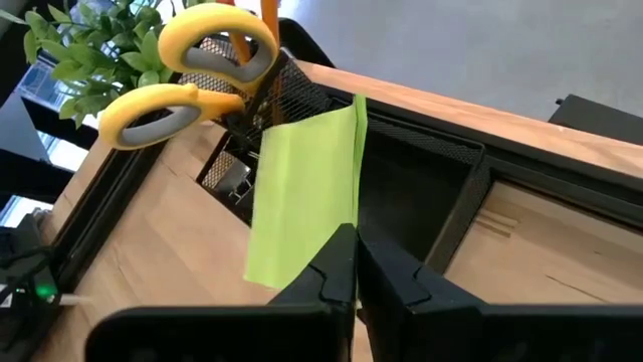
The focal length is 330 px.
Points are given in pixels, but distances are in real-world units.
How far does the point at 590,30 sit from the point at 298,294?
1242 mm

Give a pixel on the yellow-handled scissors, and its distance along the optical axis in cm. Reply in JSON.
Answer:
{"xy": [186, 69], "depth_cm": 12.5}

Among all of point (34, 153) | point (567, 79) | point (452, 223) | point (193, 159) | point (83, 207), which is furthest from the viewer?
point (567, 79)

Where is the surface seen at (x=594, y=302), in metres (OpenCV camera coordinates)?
(0.127, 0.058, 0.155)

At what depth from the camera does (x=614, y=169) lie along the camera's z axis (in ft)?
0.540

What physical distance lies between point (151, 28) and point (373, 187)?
0.212 m

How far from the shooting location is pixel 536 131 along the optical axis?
187 millimetres

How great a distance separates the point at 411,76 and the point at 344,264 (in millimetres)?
1196

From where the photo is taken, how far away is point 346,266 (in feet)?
0.242

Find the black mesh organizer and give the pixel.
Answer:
(432, 186)

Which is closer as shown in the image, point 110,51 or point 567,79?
point 110,51

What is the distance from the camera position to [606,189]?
15.4cm

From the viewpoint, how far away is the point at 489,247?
185 millimetres

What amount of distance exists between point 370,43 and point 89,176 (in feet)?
3.752

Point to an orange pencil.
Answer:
(267, 18)

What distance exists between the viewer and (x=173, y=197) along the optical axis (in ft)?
1.154

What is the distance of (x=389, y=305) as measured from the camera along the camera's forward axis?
0.068 meters

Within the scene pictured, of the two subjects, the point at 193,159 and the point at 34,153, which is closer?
the point at 193,159

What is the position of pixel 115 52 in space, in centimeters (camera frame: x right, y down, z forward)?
(-17.1, -10.3, 25.9)

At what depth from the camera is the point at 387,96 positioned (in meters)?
0.243
